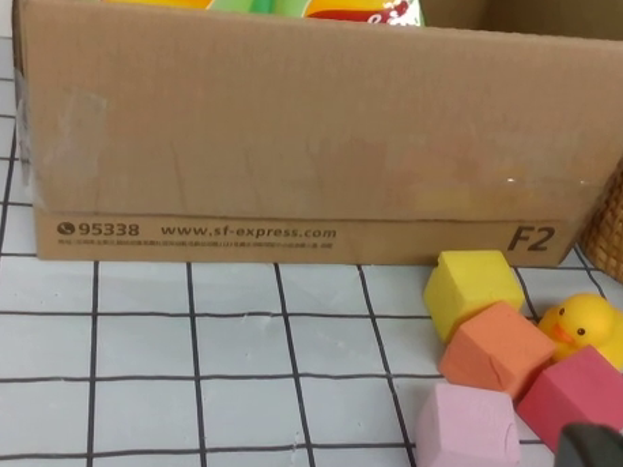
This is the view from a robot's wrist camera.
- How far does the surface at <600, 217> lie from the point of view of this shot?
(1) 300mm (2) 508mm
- 2
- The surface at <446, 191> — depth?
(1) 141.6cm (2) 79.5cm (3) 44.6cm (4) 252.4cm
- 3
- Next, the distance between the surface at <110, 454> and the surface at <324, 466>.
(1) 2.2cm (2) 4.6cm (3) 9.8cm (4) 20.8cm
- 3
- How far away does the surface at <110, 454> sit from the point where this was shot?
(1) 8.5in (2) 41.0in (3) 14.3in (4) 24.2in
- 3
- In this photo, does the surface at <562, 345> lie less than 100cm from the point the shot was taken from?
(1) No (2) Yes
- 2
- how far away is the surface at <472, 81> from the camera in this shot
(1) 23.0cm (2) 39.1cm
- 2
